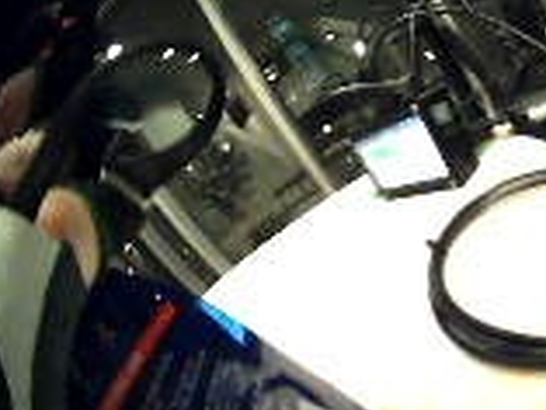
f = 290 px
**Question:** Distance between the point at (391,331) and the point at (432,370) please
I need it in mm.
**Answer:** 44mm

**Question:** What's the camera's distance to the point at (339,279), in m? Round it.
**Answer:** 0.25m

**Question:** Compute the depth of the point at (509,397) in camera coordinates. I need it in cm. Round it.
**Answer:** 7cm

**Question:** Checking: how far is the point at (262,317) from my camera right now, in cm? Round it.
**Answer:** 30cm

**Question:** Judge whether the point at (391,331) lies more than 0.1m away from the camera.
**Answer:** yes

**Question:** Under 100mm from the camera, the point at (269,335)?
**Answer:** no

